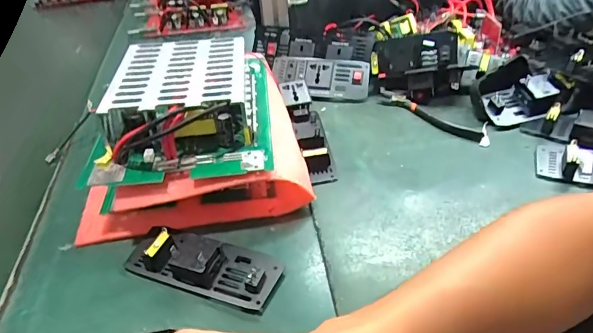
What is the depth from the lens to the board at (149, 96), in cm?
47.9
